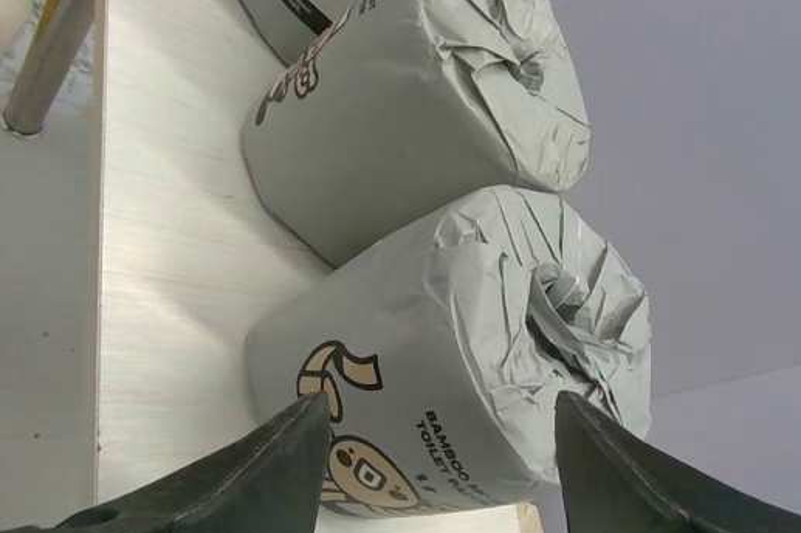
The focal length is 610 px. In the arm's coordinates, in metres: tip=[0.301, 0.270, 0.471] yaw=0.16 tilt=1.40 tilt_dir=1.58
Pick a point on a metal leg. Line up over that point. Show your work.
Metal leg: pixel (68, 13)
Spot straight below the gripper: (244, 476)
Offset right in the image ≈ -0.105 m
Offset up in the image ≈ 0.293 m
Image right, in the arm's axes = (cos(yaw), sin(yaw)) = (cos(0.16), sin(0.16)) = (0.987, 0.159)
Image up, in the arm's axes = (-sin(yaw), cos(yaw)) = (-0.159, 0.987)
Move = offset right · image right + offset up · image up = -0.105 · (0.987, 0.159) + 0.293 · (-0.159, 0.987) = (-0.150, 0.272) m
New position = tip + move = (0.301, 0.270) + (-0.150, 0.272) = (0.151, 0.542) m
Length of the move = √((-0.150)² + 0.272²) = 0.311 m
Already lined up (within 0.02 m)? 0.311 ≥ 0.02, so no
